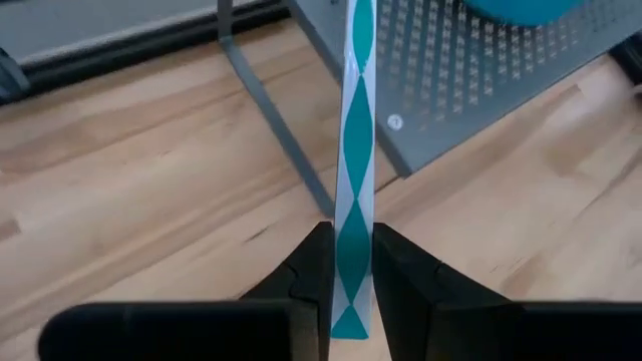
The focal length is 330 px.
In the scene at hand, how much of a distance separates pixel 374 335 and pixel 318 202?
5.26 inches

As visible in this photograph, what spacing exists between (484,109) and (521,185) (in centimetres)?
24.4

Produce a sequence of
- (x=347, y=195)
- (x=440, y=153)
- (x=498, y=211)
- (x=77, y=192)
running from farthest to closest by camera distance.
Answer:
(x=498, y=211) > (x=77, y=192) > (x=440, y=153) > (x=347, y=195)

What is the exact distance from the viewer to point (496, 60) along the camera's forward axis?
0.732 feet

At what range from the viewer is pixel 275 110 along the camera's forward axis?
0.336 metres

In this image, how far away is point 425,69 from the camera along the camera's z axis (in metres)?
0.202

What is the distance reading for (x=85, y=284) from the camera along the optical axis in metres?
0.250

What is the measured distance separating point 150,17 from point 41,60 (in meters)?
0.105

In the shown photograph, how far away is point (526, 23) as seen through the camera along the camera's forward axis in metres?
0.224

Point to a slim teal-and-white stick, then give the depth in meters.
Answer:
(357, 120), 0.102 meters

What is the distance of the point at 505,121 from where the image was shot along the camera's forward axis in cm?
42.4

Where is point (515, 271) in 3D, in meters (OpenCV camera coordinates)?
(0.212, 0.097, 0.358)

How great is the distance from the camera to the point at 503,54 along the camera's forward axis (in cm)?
22.7

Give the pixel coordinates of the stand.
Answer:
[471,80]

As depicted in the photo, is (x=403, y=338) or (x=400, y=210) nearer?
(x=403, y=338)

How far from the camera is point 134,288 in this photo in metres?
0.258

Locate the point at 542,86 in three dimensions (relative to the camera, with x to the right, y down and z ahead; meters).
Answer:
(0.155, -0.069, 0.229)

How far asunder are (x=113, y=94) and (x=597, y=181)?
0.587 meters

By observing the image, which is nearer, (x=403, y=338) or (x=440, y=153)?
(x=403, y=338)
